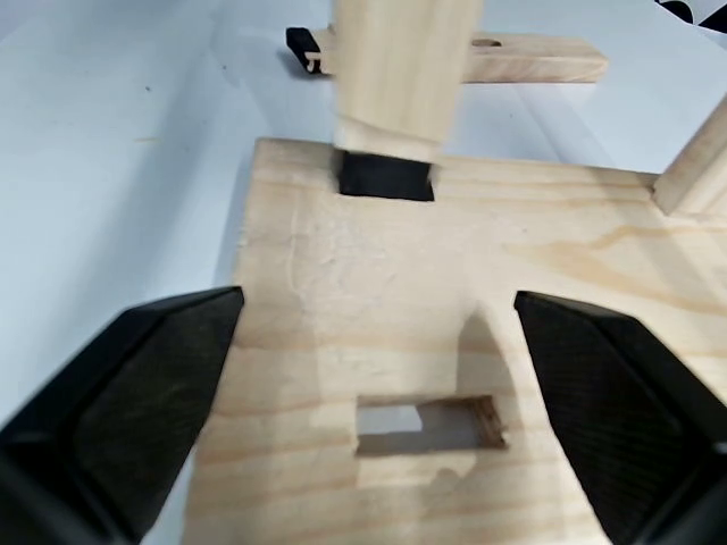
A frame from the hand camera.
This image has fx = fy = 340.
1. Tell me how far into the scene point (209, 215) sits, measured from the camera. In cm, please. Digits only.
14.3
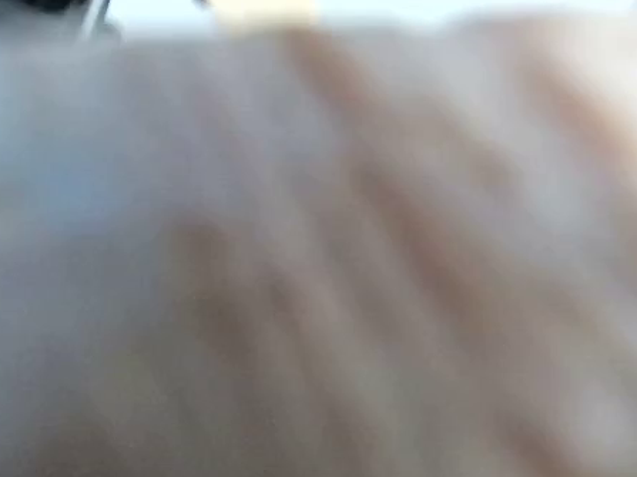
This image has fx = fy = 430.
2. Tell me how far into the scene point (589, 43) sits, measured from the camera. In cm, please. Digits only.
10.8
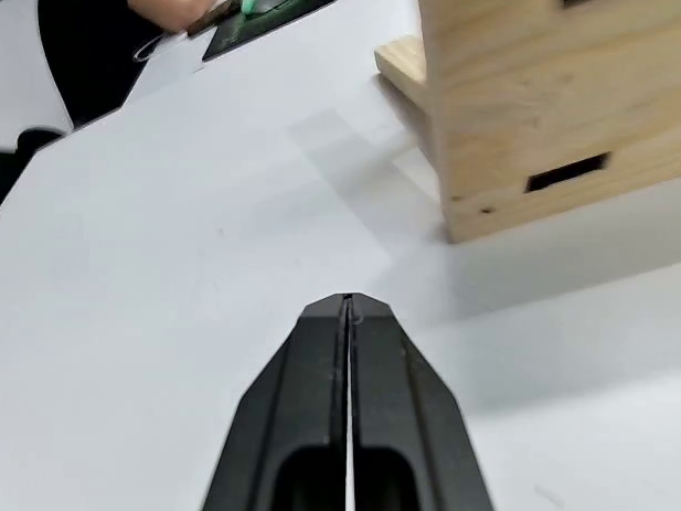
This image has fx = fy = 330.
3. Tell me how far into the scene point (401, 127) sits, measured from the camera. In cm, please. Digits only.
28.1
